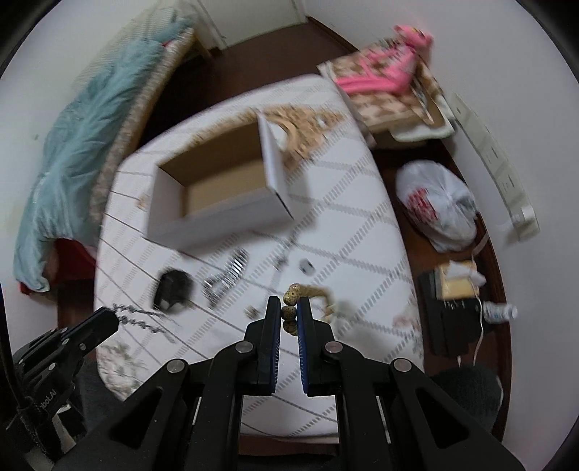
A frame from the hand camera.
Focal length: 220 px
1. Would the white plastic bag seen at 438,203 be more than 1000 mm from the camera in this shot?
no
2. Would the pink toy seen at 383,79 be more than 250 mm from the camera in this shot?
yes
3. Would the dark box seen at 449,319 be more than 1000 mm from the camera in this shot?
no
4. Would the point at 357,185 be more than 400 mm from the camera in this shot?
no
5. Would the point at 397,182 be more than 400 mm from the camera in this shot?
yes
